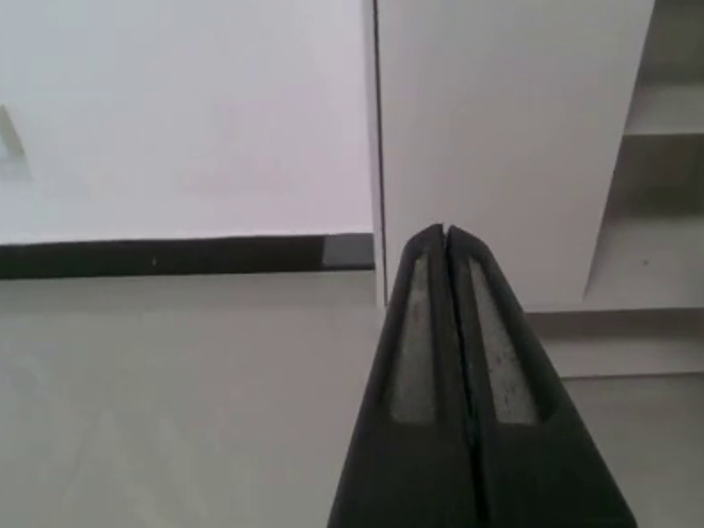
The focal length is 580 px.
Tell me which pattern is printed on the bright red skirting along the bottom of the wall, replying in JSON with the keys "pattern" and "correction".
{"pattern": null, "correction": "The skirting along the bottom of the wall is black, not bright red, and no printed pattern is visible on it."}
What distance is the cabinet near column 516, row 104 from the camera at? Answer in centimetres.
48
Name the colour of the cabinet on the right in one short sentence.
The cabinet is white.
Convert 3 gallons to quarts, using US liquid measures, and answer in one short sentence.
3 US gallons is 12 quarts.
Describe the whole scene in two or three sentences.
A closed gripper with two tapered fingers points forward over a smooth, pale floor. Ahead is a plain wall with a skirting strip along its base, and to the right stands a cabinet with open shelves at its side.
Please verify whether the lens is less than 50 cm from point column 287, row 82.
no
